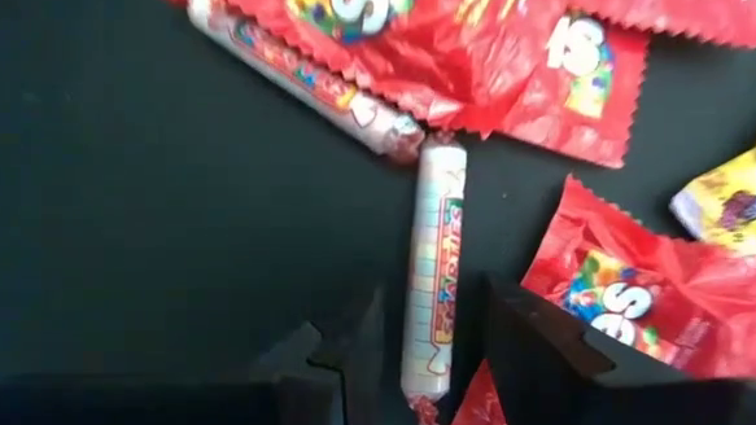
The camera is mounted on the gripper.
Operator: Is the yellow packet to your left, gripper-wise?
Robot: nope
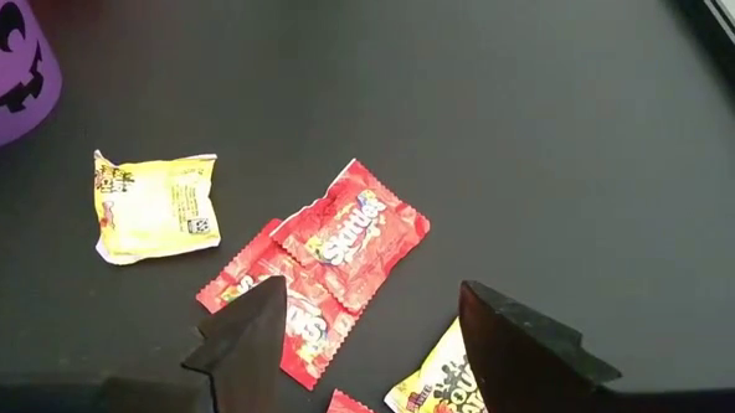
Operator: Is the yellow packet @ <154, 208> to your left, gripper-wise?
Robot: yep
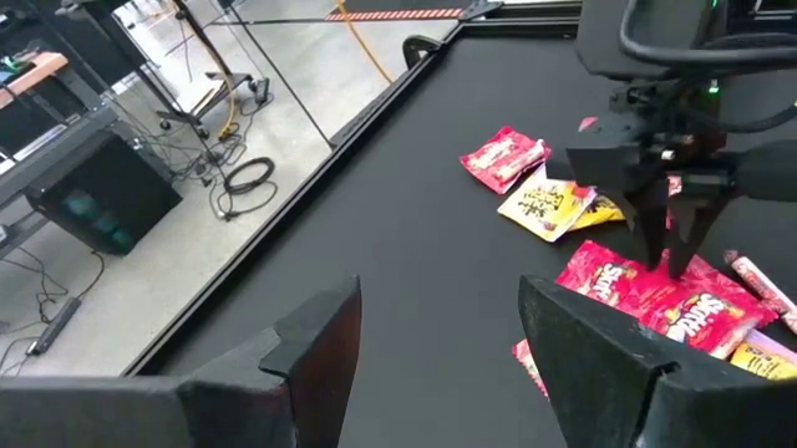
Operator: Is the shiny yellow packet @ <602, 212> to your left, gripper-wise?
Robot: nope
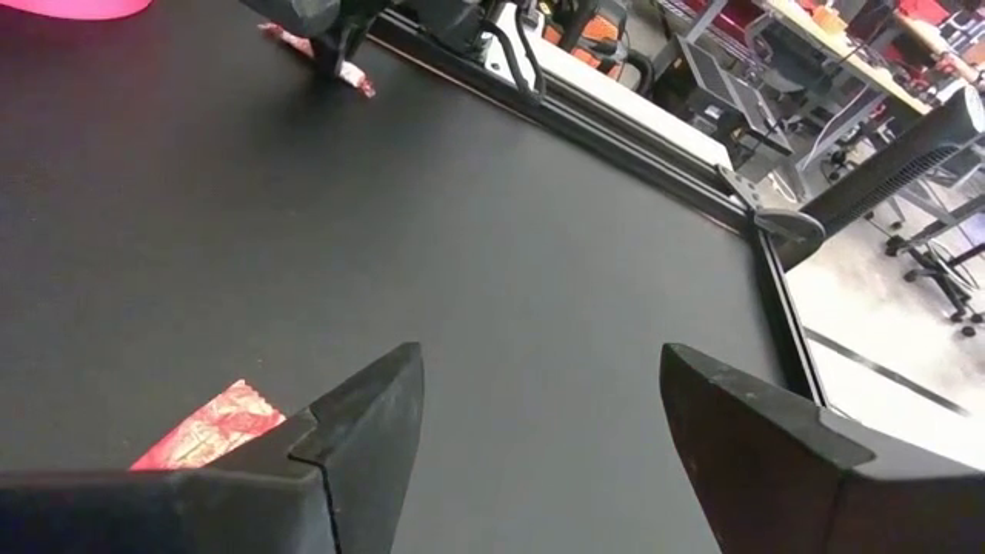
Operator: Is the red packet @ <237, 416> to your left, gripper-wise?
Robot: yep
